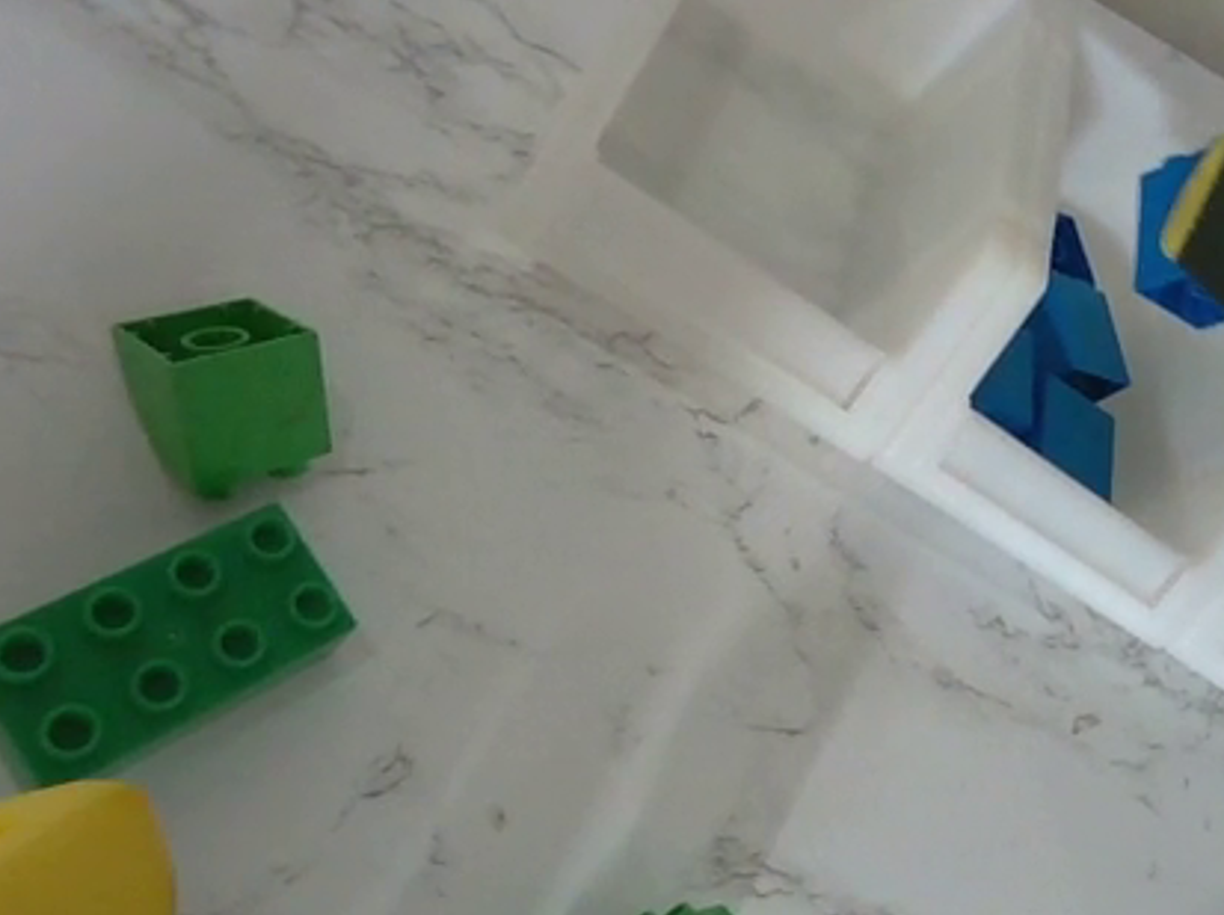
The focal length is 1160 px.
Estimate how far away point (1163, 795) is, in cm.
38.1
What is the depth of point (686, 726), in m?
0.294
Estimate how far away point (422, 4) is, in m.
0.342
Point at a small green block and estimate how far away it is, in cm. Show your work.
Location: (223, 377)
Endpoints: (140, 417), (320, 377)
Apparent size = √((320 - 140)² + (417 - 377)²) = 184 px
Actual size ≈ 3.8 cm
Depth = focal length · actual size / apparent size = 1160 · 3.8 / 184 = 24.0 cm
